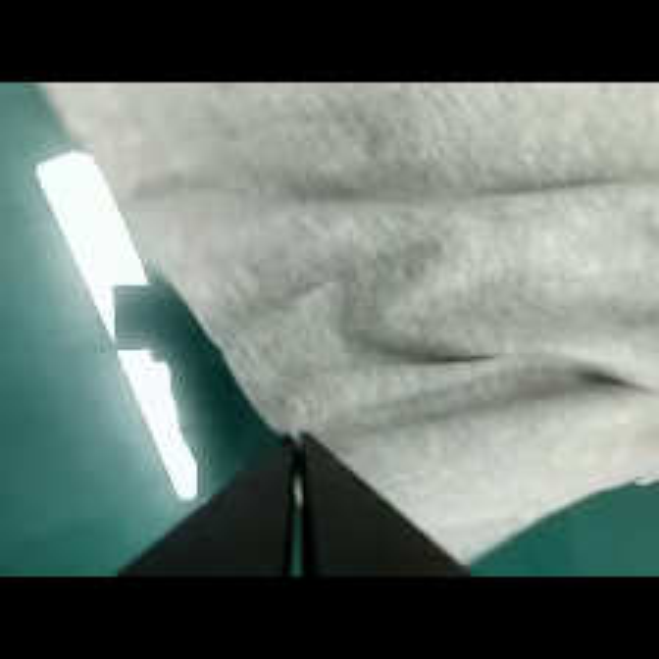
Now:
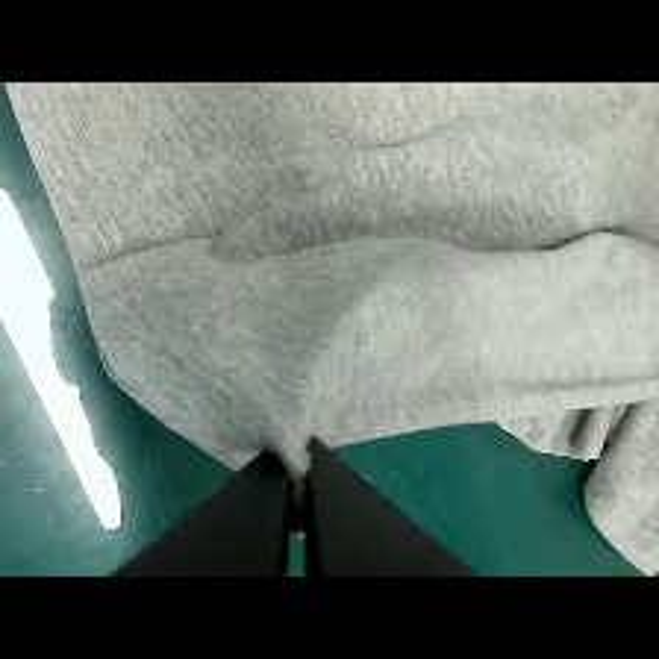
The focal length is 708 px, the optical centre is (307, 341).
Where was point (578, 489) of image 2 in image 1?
out of view
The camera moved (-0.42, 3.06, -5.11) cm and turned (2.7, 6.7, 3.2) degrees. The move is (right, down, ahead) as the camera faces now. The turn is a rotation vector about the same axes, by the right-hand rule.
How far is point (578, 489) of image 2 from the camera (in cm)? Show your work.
Same point in image 1: out of view, so can't triangulate
Depth by eye ≈ 33.7 cm
